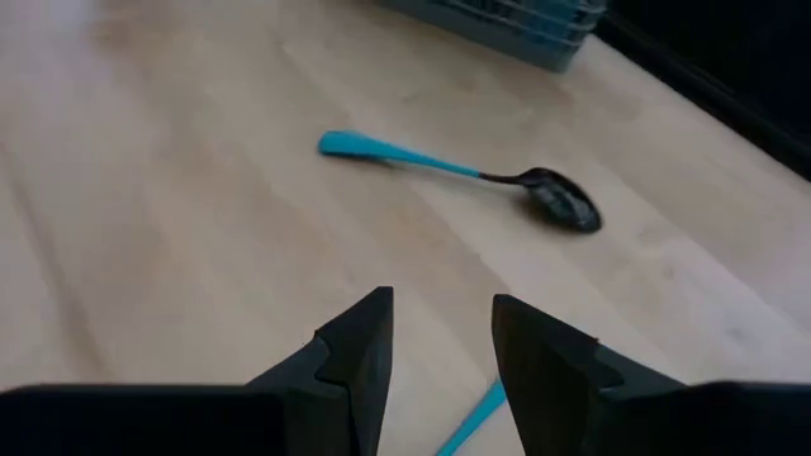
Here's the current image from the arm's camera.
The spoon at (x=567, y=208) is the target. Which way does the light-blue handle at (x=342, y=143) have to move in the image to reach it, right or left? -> right
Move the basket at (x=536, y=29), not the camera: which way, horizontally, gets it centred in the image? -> left
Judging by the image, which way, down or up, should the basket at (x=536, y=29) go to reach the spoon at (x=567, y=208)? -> down
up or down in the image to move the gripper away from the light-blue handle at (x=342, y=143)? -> down
